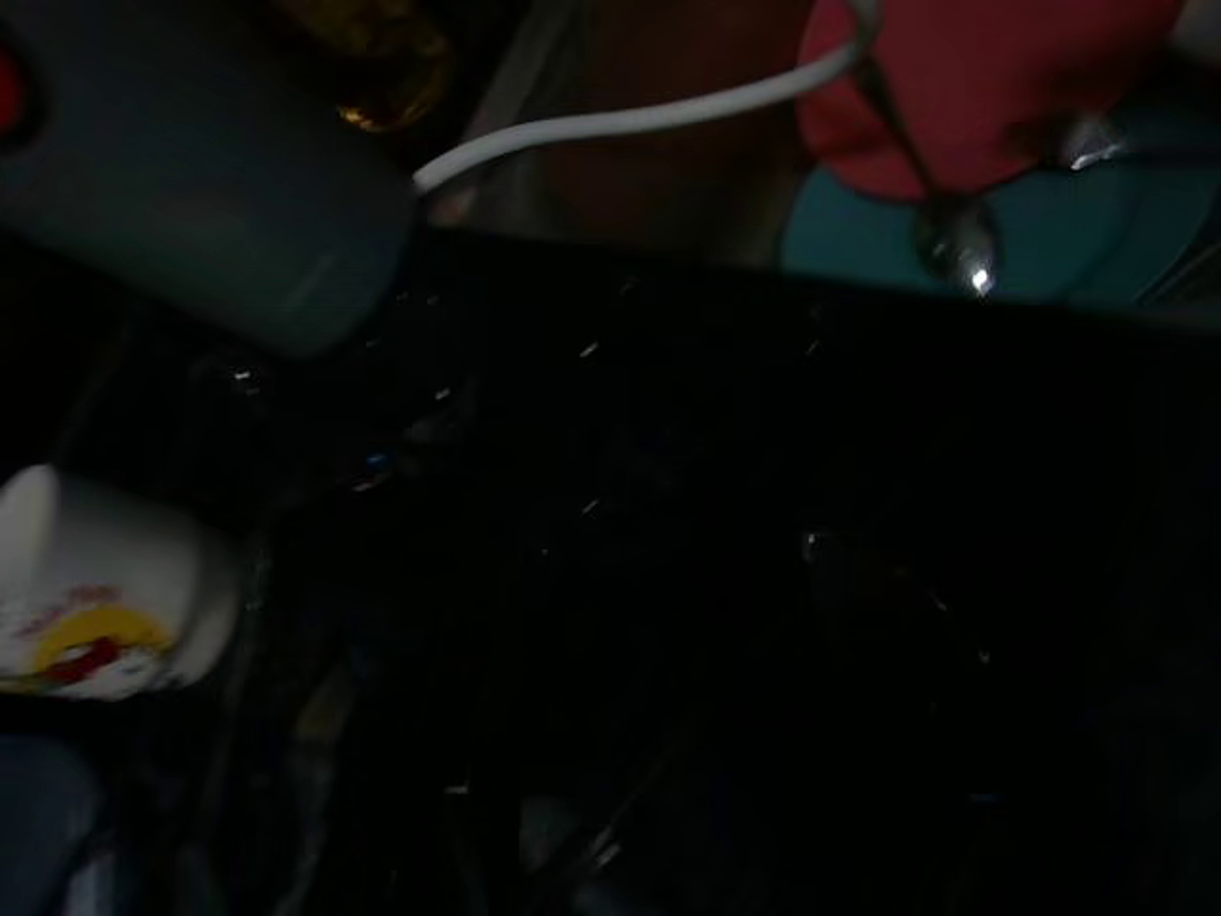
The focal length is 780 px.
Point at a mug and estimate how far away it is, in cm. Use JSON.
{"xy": [121, 590], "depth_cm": 29.6}
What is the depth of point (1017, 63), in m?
0.436
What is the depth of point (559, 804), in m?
0.210
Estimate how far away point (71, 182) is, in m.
0.274
